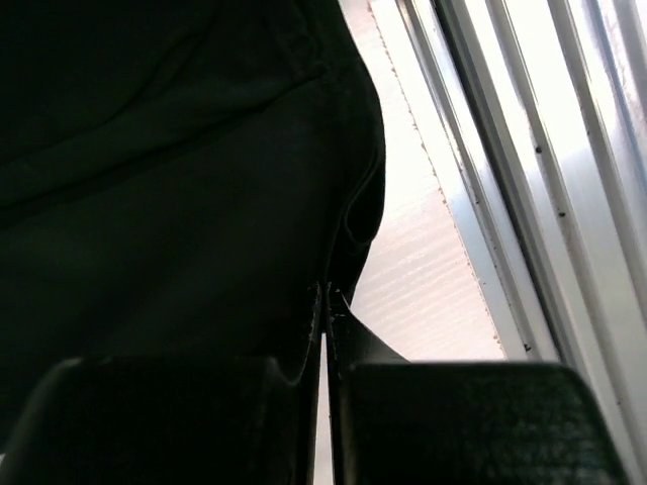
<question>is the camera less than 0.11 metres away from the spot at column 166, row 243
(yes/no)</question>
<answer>No</answer>
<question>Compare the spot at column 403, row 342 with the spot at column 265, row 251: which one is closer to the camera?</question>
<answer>The spot at column 265, row 251</answer>
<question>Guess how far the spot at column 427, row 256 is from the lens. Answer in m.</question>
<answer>About 0.214 metres</answer>
